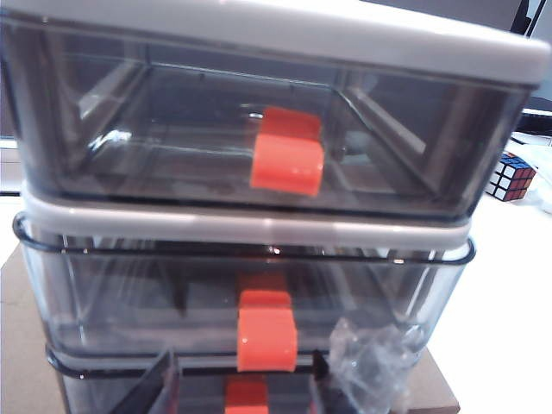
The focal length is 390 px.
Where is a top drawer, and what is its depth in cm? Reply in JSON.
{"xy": [415, 131], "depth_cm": 11.2}
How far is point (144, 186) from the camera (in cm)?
10.3
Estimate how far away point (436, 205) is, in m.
0.12
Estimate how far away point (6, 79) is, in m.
0.09
